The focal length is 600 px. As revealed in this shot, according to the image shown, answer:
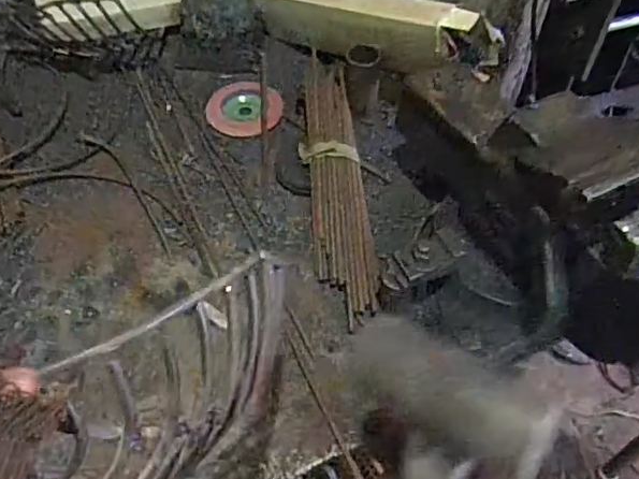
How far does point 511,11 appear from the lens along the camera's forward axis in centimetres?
162.4

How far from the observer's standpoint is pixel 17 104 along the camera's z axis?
0.747 meters

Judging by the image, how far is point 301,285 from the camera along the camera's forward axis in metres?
0.591

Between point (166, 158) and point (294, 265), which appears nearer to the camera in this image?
point (294, 265)

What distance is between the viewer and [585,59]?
127.6 centimetres

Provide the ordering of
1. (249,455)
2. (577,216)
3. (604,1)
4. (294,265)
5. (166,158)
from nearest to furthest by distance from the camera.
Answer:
(577,216)
(249,455)
(294,265)
(166,158)
(604,1)

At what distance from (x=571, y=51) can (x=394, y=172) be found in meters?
0.852

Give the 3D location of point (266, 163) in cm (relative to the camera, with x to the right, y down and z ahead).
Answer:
(-6.2, -8.8, 69.7)

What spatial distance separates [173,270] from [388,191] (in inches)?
9.74

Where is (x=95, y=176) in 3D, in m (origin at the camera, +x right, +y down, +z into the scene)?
(-0.257, -0.072, 0.683)

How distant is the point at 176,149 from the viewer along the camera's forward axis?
70.7cm

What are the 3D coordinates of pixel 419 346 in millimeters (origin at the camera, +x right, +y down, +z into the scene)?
(94, 101, 564)

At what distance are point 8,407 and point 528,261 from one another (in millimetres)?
394

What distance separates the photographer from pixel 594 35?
1.254 metres

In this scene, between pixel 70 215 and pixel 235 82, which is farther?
pixel 235 82

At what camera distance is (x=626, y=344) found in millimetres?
456

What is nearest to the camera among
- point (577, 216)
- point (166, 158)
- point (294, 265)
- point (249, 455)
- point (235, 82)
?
point (577, 216)

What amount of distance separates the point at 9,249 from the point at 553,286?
1.733 feet

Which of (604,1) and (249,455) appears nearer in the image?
(249,455)

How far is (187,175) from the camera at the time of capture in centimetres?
68.2

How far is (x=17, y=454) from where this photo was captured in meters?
0.198

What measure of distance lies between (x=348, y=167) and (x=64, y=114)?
0.369m

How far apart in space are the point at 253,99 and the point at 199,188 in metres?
0.156
